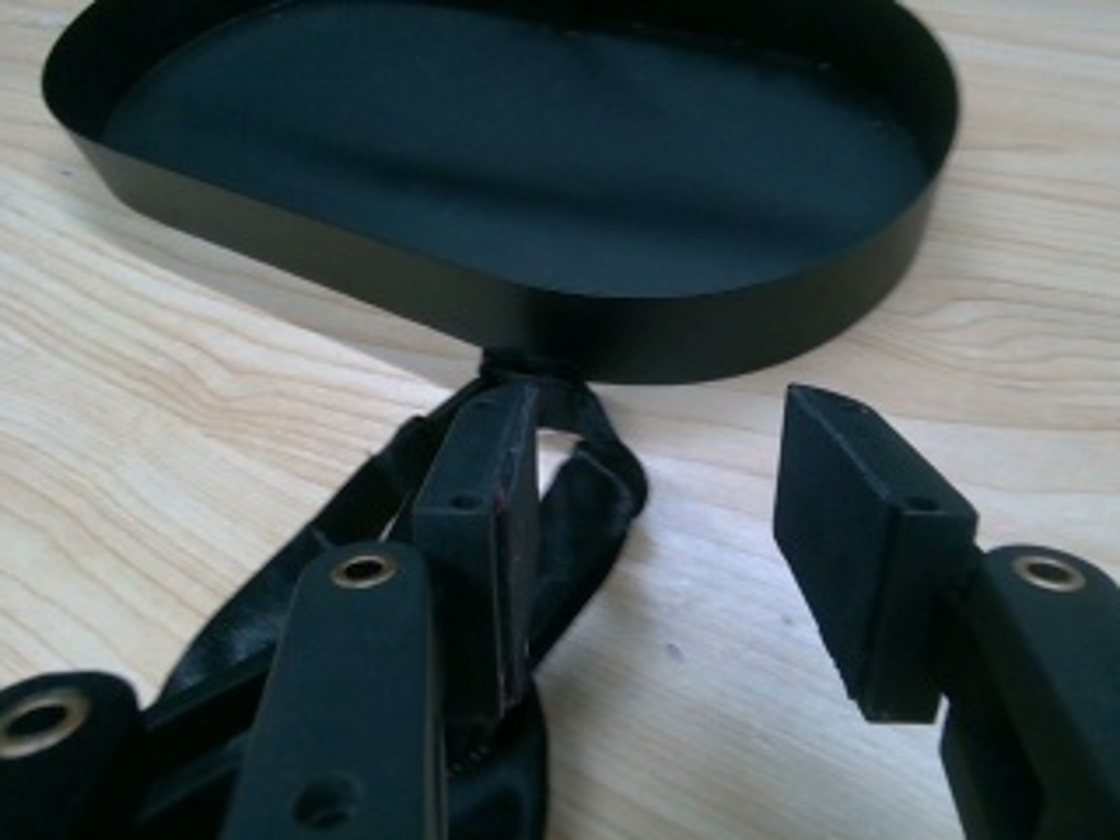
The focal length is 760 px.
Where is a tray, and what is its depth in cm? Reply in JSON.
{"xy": [607, 183], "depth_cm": 22.5}
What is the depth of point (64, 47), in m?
0.258
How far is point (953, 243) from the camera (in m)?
0.199
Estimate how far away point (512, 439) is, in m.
0.090
